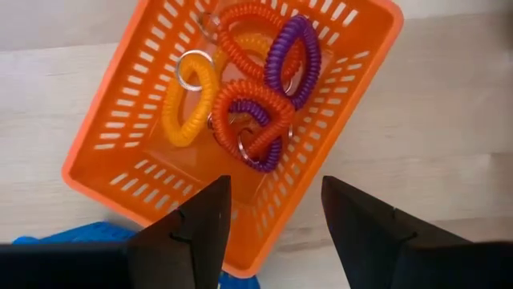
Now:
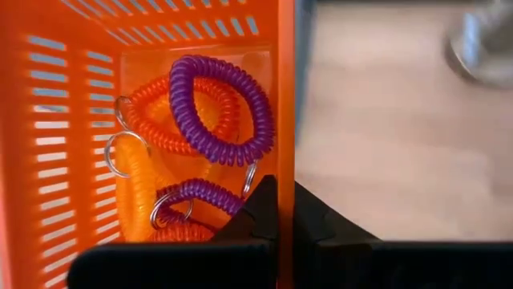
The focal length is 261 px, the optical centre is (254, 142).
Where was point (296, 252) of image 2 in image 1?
on the gripper
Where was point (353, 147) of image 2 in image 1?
out of view
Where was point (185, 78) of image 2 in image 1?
moved
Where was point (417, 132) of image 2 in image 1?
out of view
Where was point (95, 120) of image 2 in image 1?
out of view
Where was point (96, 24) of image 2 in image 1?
out of view
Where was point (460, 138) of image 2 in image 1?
out of view
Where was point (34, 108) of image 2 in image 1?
out of view
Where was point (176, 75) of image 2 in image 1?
moved
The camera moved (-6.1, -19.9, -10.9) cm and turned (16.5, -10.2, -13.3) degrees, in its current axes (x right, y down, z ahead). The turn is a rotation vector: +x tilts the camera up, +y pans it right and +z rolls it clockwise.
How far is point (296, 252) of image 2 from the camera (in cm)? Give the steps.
Same point in image 1: it moves with the camera, so can't triangulate
Estimated depth ≈ 7.7 cm
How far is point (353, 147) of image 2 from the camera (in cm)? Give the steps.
Same point in image 1: out of view, so can't triangulate
Estimated depth ≈ 32.6 cm
